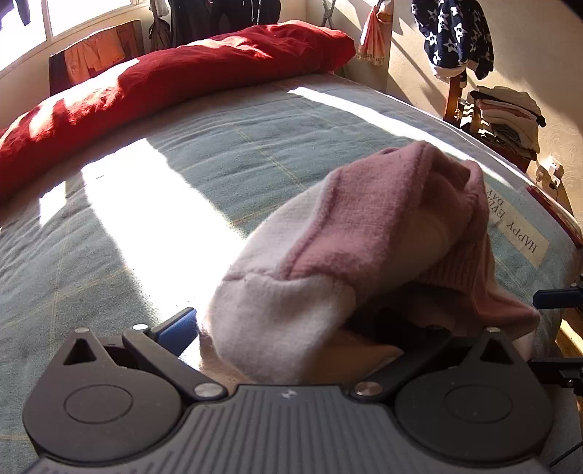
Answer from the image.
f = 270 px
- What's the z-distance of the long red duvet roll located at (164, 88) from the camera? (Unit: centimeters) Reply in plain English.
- Approximately 52.0 centimetres.
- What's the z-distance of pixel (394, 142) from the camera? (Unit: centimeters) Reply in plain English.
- Approximately 40.1 centimetres.
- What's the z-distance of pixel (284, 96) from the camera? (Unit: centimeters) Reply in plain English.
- Approximately 57.4 centimetres.
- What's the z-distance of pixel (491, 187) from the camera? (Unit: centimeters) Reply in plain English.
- Approximately 32.2 centimetres.
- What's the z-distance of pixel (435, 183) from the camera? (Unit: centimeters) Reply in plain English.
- Approximately 11.6 centimetres.
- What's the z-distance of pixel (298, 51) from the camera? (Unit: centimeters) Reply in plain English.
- Approximately 65.5 centimetres.
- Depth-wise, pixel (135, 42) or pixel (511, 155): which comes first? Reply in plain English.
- Pixel (511, 155) is nearer the lens.
